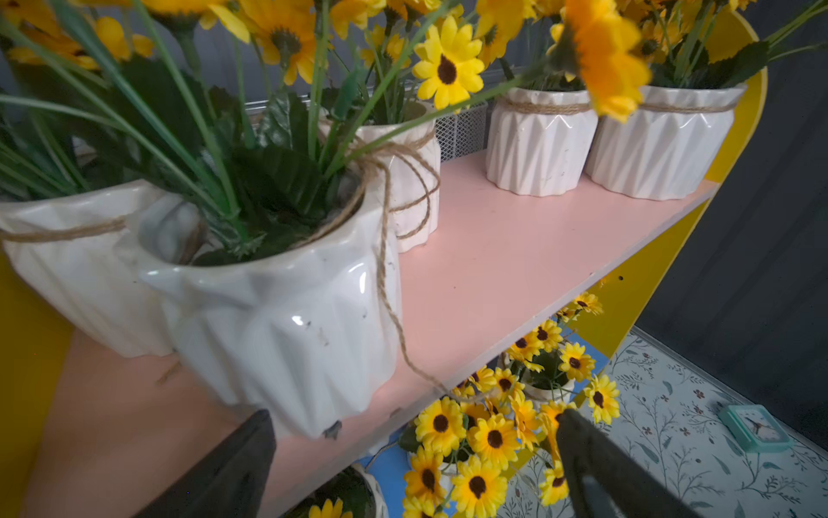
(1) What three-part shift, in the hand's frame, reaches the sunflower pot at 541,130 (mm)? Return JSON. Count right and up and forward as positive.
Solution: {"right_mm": 103, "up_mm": 69, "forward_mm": 189}
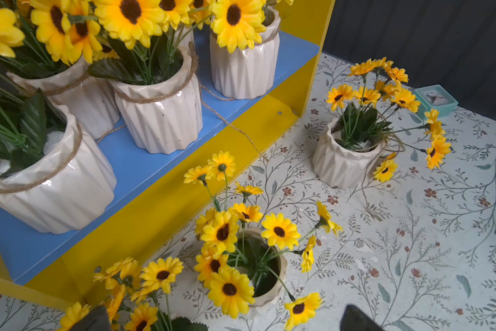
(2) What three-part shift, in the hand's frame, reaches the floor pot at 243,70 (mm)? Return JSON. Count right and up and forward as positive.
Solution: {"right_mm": 24, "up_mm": 72, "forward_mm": 255}
